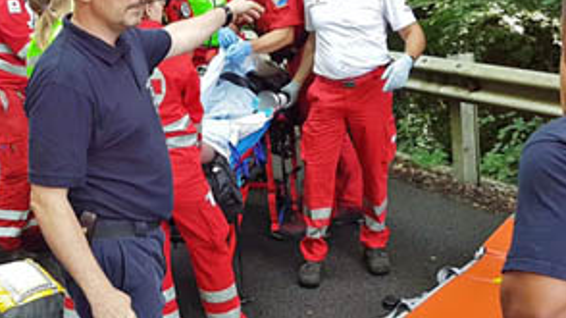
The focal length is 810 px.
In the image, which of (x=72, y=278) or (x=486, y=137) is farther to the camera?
(x=486, y=137)

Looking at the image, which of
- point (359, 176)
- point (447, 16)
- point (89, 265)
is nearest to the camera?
point (89, 265)

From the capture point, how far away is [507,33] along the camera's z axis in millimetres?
8290

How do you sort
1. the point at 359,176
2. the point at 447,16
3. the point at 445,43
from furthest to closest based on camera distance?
the point at 445,43 → the point at 447,16 → the point at 359,176

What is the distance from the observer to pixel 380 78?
4606 millimetres

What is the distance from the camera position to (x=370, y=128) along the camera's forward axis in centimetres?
466

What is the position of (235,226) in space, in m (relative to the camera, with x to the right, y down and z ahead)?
(-0.25, 0.36, 4.31)

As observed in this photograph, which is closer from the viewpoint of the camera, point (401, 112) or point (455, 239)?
point (455, 239)

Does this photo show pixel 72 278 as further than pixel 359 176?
No

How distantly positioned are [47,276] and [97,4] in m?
2.15

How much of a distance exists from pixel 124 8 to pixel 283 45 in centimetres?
260

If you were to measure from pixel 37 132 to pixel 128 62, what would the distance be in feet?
1.31

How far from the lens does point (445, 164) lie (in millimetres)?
6478

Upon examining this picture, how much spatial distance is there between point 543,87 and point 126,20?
11.3 ft

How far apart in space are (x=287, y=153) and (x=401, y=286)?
135cm

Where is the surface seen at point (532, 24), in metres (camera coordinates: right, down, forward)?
(2.37, -1.30, 8.15)

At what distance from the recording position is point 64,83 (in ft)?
7.56

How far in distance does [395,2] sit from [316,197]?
46.1 inches

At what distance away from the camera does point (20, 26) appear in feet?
15.9

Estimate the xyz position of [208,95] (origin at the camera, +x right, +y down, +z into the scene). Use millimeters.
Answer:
(-421, -360, 4557)

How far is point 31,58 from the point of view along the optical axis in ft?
12.0

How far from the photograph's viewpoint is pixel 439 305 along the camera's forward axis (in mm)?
3986

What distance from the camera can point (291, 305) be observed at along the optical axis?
4.35 metres
